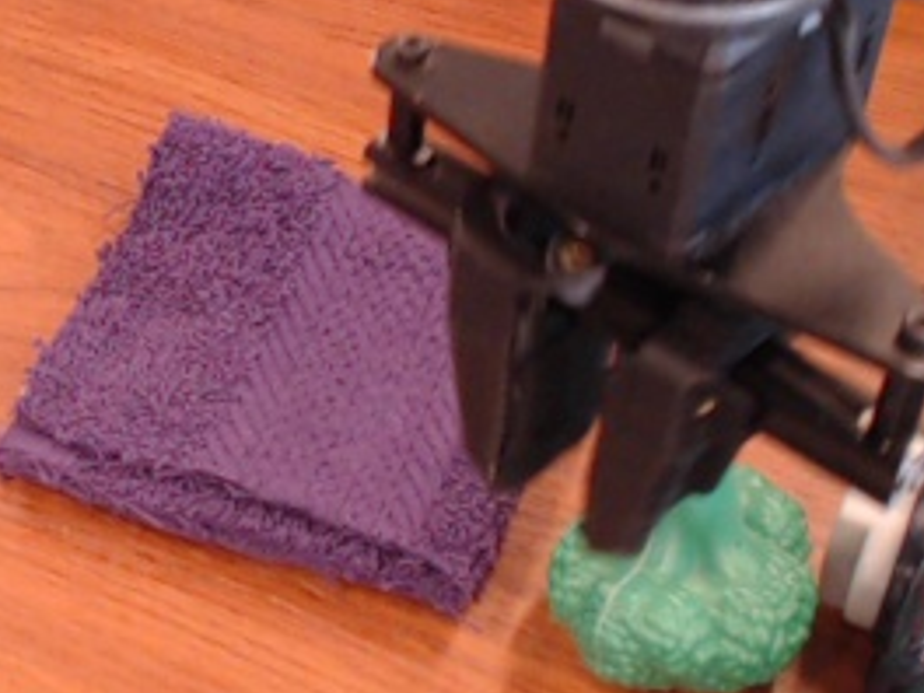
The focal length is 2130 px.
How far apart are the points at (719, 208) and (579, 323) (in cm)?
4.1
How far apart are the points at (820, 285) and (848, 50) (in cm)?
3.5
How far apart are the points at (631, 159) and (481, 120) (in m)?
0.035
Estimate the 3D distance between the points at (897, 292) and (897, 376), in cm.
1.5
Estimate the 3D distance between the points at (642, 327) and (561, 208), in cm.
2.5
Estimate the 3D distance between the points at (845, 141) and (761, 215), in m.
0.022
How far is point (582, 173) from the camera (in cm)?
30.6
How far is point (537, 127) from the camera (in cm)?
32.5
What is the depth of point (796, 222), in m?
0.307
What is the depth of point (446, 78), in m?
0.335
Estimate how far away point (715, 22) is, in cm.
27.0
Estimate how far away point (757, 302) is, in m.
0.295
